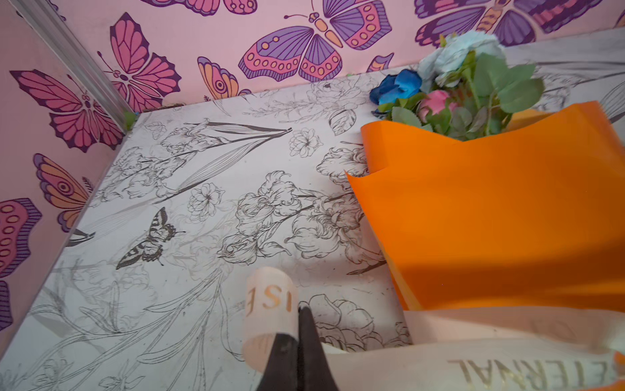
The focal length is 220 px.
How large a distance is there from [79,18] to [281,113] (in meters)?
0.394

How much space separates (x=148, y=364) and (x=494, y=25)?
0.745 metres

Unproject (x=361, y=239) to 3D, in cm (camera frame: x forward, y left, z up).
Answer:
(27.0, -5.6, -4.8)

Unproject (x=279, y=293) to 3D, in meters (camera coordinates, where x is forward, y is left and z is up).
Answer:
(0.085, 0.013, -0.034)

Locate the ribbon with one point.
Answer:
[531, 374]

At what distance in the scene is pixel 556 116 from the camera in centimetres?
27.2

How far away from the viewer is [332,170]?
1.092 feet

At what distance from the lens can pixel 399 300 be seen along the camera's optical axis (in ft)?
0.751

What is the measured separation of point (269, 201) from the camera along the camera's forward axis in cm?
31.3

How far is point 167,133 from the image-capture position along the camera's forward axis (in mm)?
423

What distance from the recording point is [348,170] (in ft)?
1.079

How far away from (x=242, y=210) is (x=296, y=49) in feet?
1.102

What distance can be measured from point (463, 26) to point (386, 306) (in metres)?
0.523

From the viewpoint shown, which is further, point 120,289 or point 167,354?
point 120,289

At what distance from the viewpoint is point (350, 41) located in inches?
17.85

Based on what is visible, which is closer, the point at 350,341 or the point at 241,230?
the point at 350,341

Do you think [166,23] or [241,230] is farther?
[166,23]

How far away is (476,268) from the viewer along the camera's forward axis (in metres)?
0.214
